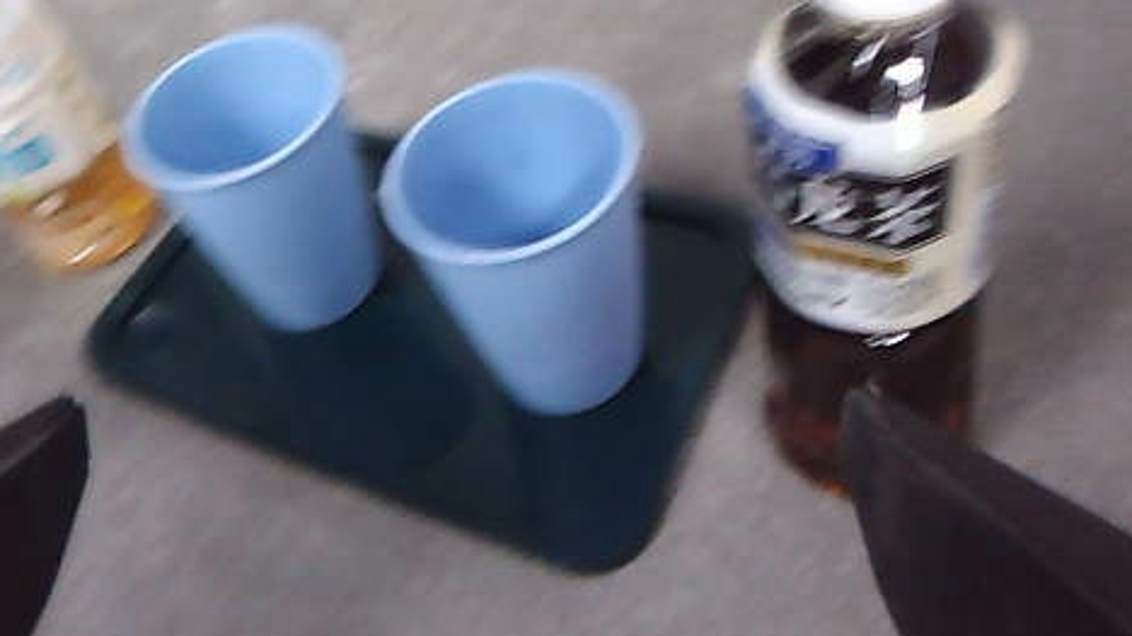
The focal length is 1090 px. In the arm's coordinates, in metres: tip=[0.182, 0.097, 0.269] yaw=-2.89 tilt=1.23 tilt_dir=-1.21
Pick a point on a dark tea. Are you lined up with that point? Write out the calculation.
Dark tea: pixel (881, 182)
Where the gripper would land if lowered vertically: below the picture
Gap right in the picture ≈ 0.071 m
Gap up in the picture ≈ 0.113 m
Picture right, in the arm's axes = (cos(yaw), sin(yaw)) = (cos(-2.89), sin(-2.89)) = (-0.969, -0.249)
Picture up, in the arm's axes = (-sin(yaw), cos(yaw)) = (0.249, -0.969)
Move = gap right * picture right + gap up * picture up = 0.071 * (-0.969, -0.249) + 0.113 * (0.249, -0.969) = (-0.041, -0.127) m
New position = tip + move = (0.182, 0.097) + (-0.041, -0.127) = (0.141, -0.030) m
Distance to move = sqrt((-0.041)^2 + (-0.127)^2) = 0.133 m
Lined up (within 0.02 m)? 0.133 >= 0.02, so no
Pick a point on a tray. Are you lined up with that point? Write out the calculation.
Tray: pixel (424, 412)
Where the gripper would land if lowered vertically: below the picture
Gap right in the picture ≈ -0.088 m
Gap up in the picture ≈ 0.182 m
Picture right, in the arm's axes = (cos(yaw), sin(yaw)) = (cos(-2.89), sin(-2.89)) = (-0.969, -0.249)
Picture up, in the arm's axes = (-sin(yaw), cos(yaw)) = (0.249, -0.969)
Move = gap right * picture right + gap up * picture up = -0.088 * (-0.969, -0.249) + 0.182 * (0.249, -0.969) = (0.131, -0.154) m
New position = tip + move = (0.182, 0.097) + (0.131, -0.154) = (0.313, -0.057) m
Distance to move = sqrt(0.131^2 + (-0.154)^2) = 0.202 m
Lined up (within 0.02 m)? 0.202 >= 0.02, so no
